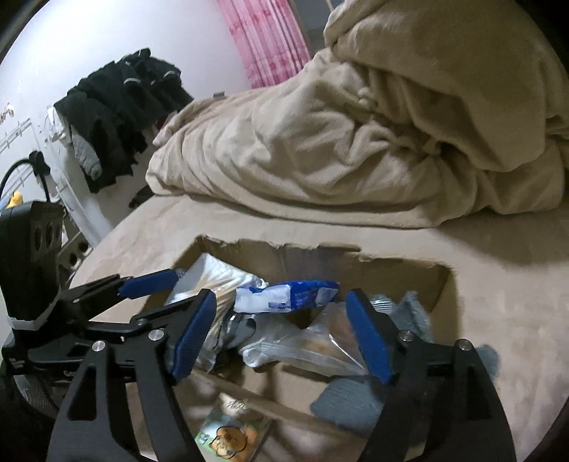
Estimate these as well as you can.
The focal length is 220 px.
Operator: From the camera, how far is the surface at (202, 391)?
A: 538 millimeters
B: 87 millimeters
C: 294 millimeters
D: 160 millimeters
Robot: D
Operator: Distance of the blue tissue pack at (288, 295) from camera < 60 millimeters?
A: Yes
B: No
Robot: B
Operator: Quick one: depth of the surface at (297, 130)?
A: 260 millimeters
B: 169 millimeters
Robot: A
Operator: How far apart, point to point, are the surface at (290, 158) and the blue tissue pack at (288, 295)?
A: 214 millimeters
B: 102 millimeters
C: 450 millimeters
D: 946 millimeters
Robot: A
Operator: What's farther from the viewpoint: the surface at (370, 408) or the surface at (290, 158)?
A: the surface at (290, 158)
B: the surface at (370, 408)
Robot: A
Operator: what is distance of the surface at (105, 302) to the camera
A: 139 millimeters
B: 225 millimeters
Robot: A
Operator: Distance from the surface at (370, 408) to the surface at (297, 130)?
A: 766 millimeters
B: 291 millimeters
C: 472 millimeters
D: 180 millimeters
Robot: B
